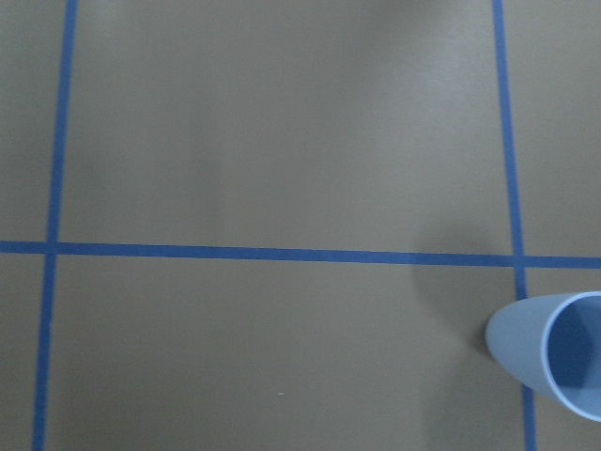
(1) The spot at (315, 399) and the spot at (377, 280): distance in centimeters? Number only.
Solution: 11.1
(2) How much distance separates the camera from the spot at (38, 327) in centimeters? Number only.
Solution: 35.9
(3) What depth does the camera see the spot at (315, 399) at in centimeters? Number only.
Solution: 35.8
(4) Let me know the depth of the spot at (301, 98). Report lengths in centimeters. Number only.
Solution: 39.4
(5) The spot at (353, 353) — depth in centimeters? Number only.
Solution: 36.4
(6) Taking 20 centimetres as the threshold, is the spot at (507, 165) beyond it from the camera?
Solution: yes
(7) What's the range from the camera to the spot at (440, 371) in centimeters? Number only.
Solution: 36.5
